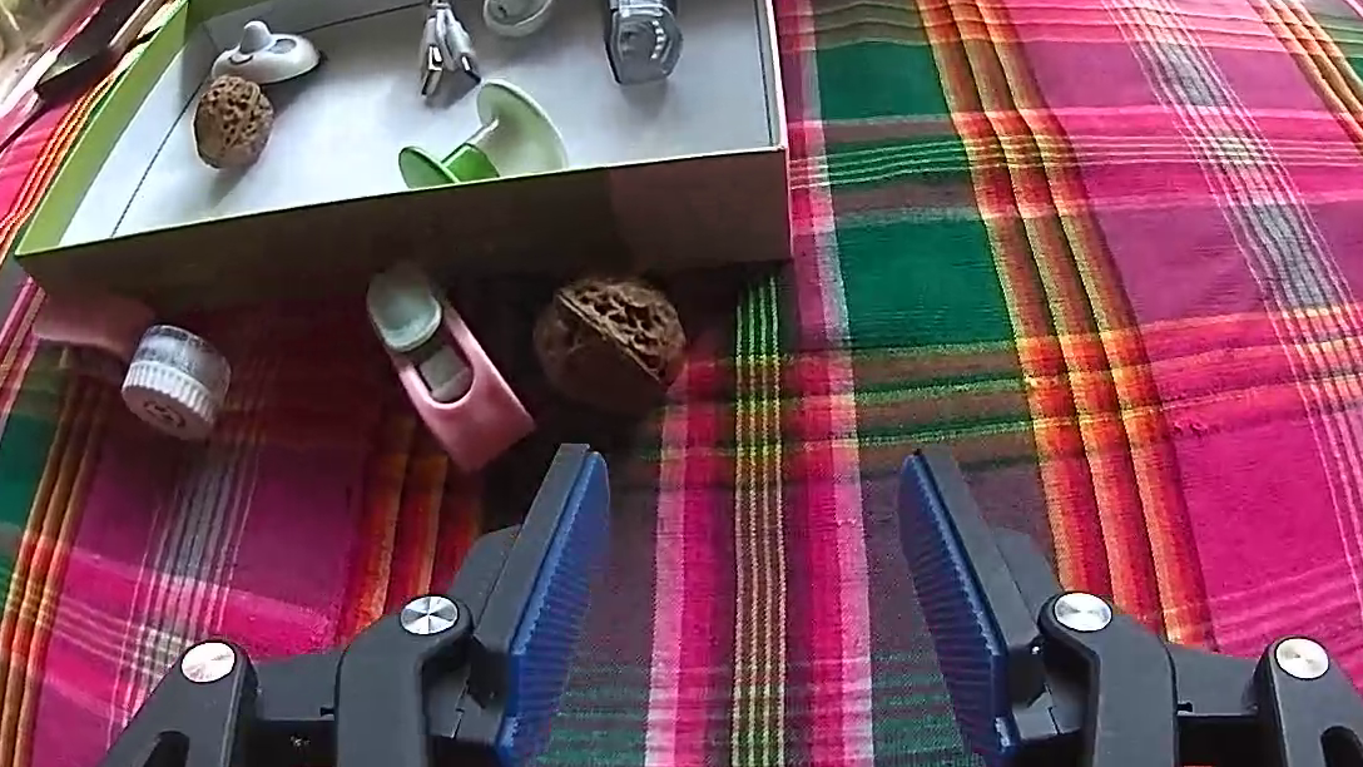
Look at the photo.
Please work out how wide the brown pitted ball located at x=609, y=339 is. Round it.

3 centimetres.

